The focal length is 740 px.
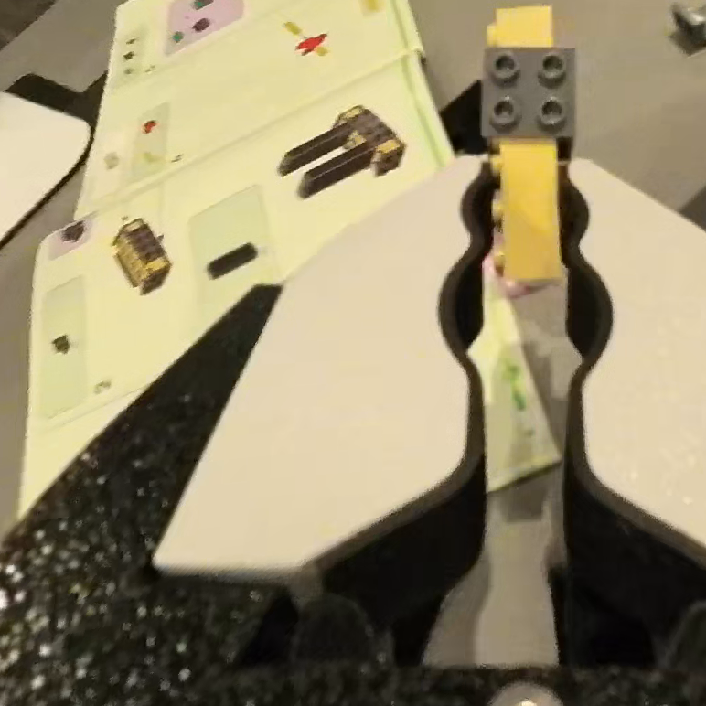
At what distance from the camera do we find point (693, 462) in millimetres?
70

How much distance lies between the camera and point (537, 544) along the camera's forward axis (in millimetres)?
183

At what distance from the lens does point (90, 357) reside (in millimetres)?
299

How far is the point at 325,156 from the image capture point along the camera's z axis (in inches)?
10.77

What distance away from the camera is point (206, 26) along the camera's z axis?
0.41m

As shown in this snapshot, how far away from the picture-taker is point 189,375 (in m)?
0.09

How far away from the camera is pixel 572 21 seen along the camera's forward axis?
0.862 ft
